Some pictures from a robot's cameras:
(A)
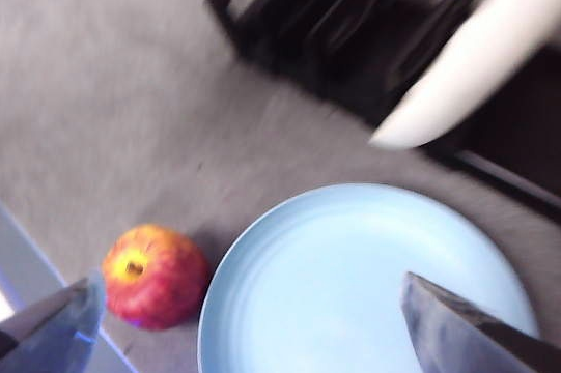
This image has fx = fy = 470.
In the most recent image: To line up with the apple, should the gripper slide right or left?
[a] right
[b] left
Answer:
b
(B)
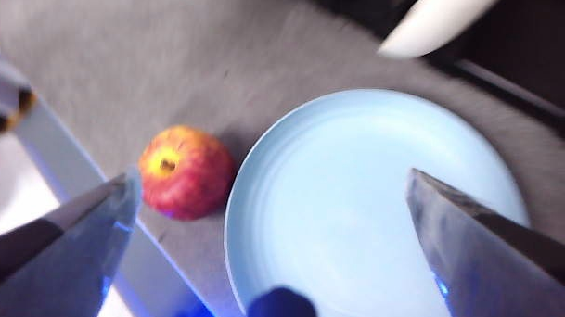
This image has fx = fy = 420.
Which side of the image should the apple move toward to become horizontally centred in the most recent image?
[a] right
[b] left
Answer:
a
